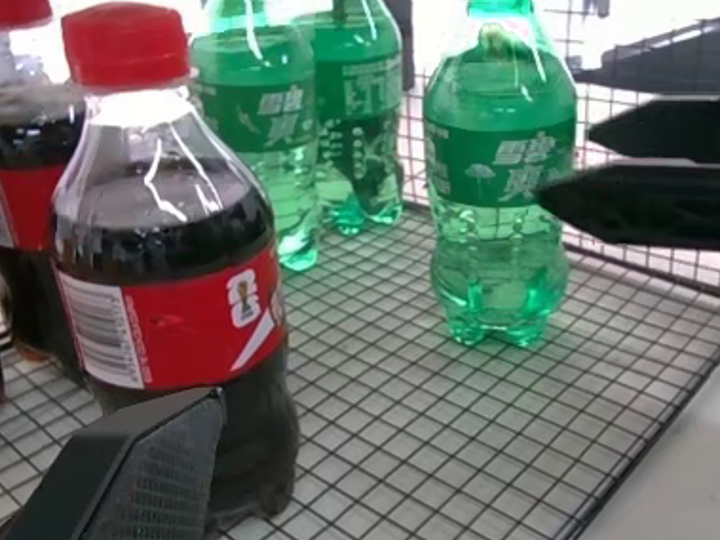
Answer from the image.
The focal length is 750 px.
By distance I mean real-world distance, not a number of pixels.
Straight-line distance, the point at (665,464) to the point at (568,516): 0.045m.
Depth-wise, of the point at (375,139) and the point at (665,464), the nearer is the point at (665,464).
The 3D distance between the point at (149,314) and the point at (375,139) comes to 0.247m.
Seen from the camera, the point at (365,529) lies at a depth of 0.242m.
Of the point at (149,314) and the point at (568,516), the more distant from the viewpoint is the point at (568,516).
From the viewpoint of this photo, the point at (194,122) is 0.210m away.
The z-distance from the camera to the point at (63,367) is 0.324m.
